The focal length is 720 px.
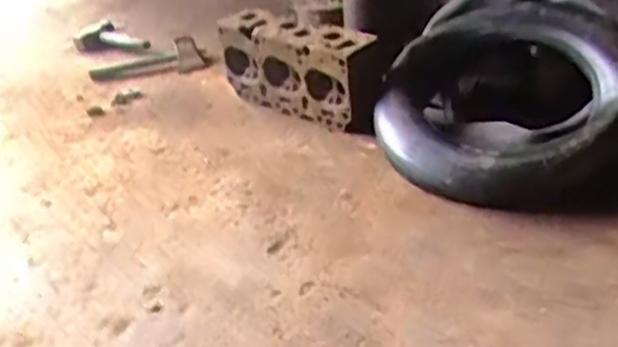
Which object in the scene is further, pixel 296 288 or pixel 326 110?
pixel 326 110

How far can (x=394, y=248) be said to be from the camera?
109.6 centimetres

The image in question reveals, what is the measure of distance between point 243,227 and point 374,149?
0.935 ft

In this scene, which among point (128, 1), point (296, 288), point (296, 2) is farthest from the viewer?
point (128, 1)

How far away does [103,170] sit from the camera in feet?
4.70

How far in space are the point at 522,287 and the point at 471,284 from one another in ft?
0.23

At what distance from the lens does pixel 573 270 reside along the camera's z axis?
986 mm

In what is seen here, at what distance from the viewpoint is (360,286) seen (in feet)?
3.35

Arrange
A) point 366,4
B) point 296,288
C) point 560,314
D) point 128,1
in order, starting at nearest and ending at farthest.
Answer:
point 560,314 < point 296,288 < point 366,4 < point 128,1

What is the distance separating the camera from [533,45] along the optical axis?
49.75 inches

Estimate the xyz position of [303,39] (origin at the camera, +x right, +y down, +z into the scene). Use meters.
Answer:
(-0.011, -0.267, 1.437)

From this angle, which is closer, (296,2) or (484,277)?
(484,277)

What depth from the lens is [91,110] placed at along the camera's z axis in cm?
169.2

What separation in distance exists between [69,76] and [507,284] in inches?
51.57

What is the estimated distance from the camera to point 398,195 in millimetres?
1195

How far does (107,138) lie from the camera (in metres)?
1.55

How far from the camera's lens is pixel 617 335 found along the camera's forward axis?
88.2 cm

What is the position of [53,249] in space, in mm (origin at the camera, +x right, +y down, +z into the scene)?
(-427, 128, 1220)

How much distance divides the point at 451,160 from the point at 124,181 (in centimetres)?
61.7

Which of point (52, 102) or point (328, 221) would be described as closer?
point (328, 221)

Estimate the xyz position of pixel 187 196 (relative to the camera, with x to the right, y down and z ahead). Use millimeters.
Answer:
(-218, 41, 1302)

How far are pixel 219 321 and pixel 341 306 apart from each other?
17.4 centimetres

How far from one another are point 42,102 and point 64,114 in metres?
0.11
